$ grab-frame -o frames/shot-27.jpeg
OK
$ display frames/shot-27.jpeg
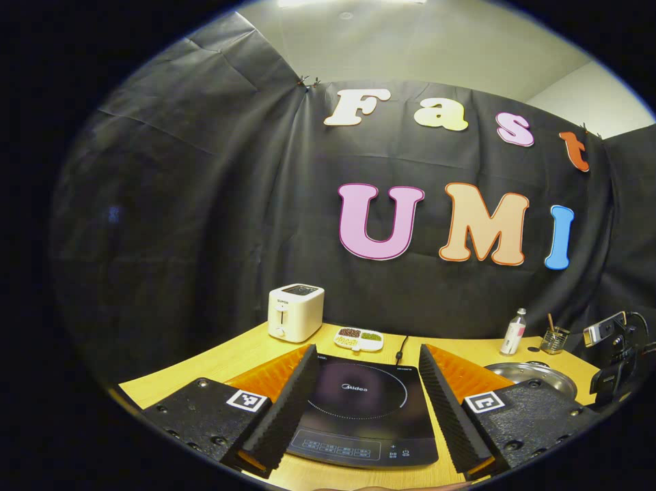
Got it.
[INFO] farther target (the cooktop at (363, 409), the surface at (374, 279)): the surface at (374, 279)
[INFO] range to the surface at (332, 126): 828 millimeters
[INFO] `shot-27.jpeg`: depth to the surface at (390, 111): 741 millimeters
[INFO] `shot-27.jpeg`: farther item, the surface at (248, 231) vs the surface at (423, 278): the surface at (248, 231)
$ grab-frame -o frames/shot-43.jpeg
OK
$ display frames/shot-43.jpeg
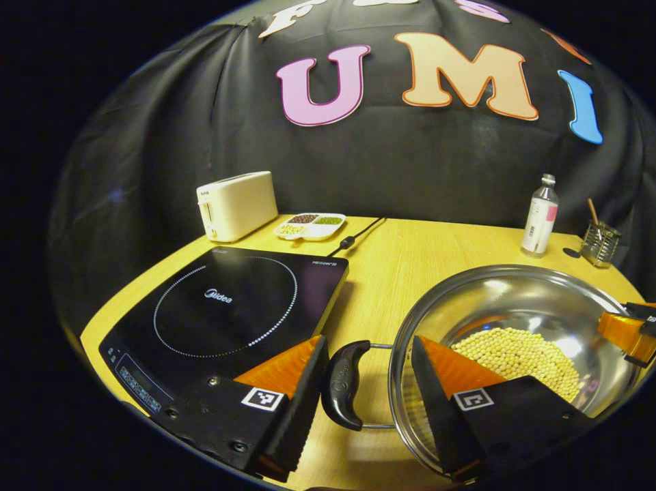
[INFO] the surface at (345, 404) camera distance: 85 millimeters
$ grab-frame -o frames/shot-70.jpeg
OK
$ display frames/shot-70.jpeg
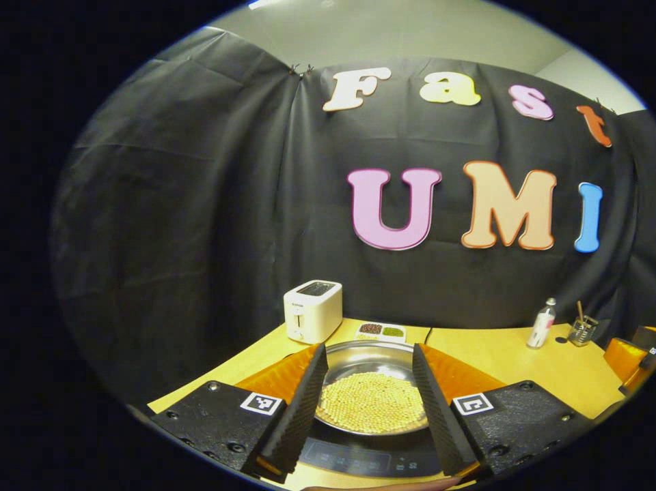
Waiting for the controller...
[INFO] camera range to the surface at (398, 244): 661 millimeters
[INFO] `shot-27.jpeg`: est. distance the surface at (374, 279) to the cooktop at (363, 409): 519 millimeters
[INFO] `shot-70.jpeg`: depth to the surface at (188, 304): 576 millimeters
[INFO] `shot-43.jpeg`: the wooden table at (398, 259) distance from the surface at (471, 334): 204 millimeters
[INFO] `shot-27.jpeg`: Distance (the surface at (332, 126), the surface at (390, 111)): 264 millimeters
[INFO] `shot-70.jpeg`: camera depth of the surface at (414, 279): 646 millimeters
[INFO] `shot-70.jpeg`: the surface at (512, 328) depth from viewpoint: 497 millimeters
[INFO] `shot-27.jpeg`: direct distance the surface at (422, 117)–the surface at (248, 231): 872 millimeters
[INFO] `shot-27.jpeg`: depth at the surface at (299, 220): 845 millimeters
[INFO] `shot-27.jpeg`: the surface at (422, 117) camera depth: 690 millimeters
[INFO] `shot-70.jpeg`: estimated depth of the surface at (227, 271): 706 millimeters
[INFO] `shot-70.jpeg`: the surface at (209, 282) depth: 649 millimeters
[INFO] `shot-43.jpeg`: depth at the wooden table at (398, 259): 351 millimeters
